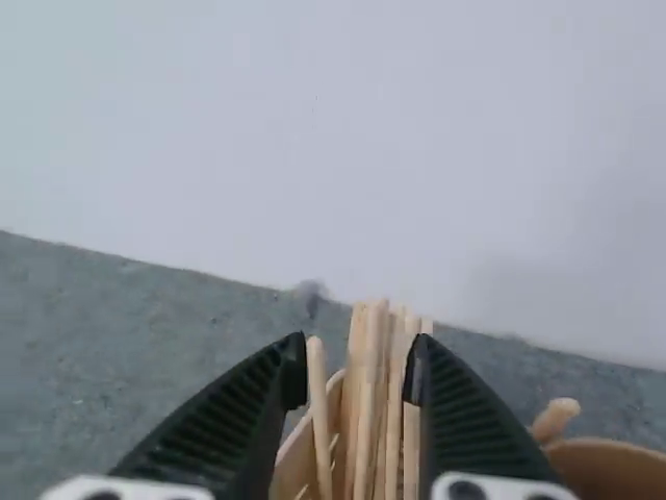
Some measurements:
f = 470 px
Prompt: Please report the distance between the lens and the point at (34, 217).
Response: 51.4 centimeters

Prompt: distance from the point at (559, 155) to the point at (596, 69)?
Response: 5.6 centimeters

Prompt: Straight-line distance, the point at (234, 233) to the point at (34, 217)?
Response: 24.4 centimeters

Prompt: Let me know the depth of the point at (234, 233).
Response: 44.5 centimeters

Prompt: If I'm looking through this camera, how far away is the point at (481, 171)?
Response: 32.9 centimeters

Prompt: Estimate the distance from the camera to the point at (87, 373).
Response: 39.6 centimeters

